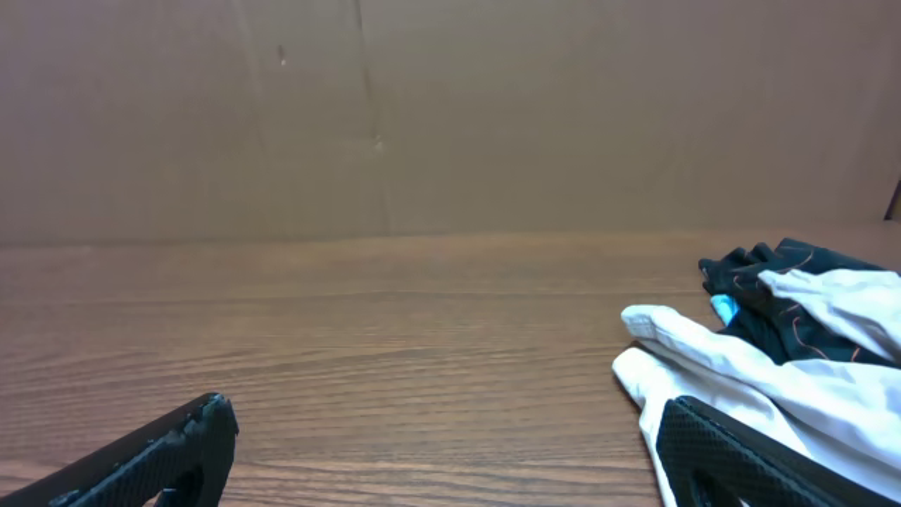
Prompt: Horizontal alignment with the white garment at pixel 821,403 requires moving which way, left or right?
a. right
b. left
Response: a.

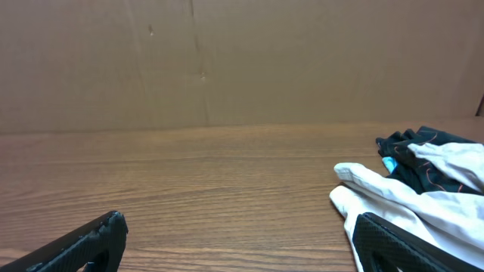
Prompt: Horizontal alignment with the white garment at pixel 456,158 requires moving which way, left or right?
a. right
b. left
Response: a.

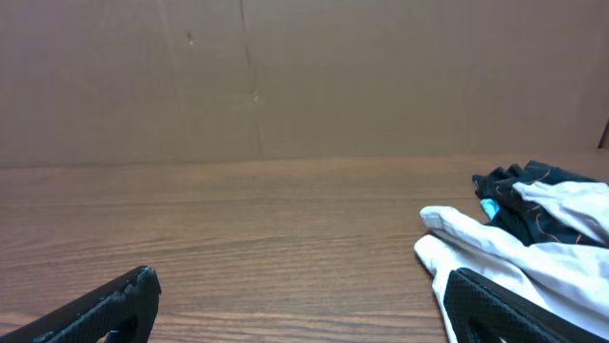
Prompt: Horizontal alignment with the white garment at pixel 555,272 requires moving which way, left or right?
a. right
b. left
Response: a.

